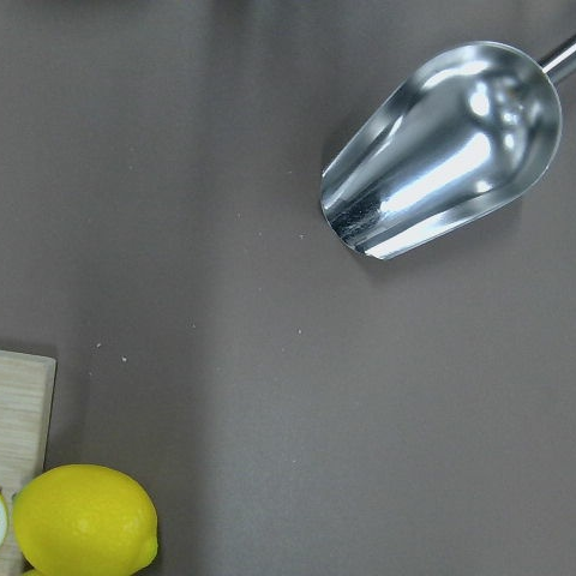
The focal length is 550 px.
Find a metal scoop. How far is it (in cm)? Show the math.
Pixel: (442, 150)
Edge pixels: (441, 53), (544, 173)
Span in the image = √((544 − 441)² + (173 − 53)²) = 158 px
Physical span ≈ 9.3 cm
Distance from the camera = focal length × physical span / span in the image = 550 × 9.3 / 158 = 32.4 cm
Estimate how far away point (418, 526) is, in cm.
37.0
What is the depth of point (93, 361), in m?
0.369
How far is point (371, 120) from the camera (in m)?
0.338
